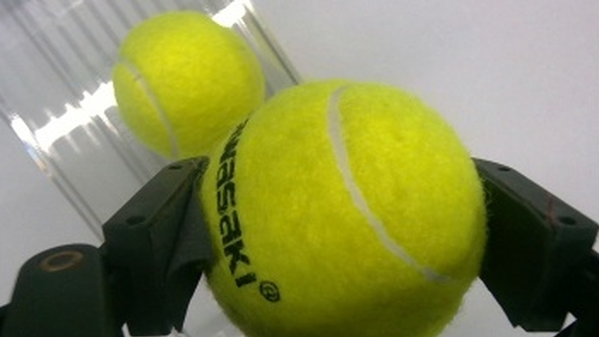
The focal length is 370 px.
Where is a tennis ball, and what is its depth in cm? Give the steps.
Position in the image: (189, 86)
Edge pixels: (130, 129), (231, 33)
Size in pixels = sqrt((231 - 130)^2 + (129 - 33)^2) = 139 px
Actual size: about 6.0 cm
Distance = focal length * actual size / size in pixels = 370 * 6.0 / 139 = 16.0 cm
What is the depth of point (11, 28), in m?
0.196
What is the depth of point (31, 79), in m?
0.199
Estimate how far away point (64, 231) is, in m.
0.208
